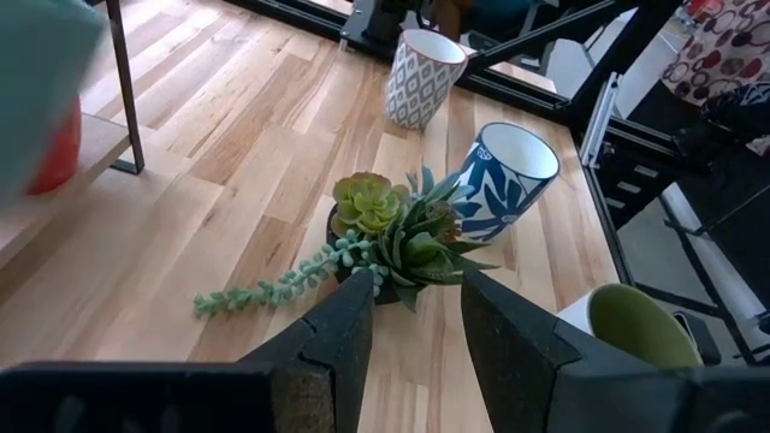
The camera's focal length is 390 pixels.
The physical length of the grey-patterned mug near (x=431, y=59) comes to roughly 12 centimeters.
The estimated width of the blue-flowered mug near (x=509, y=170) is 8 centimeters.
Lengthwise, the blue-flowered mug near (x=509, y=170) comes in at around 11 centimeters.
The true width of the grey-patterned mug near (x=431, y=59) is 8 centimeters.
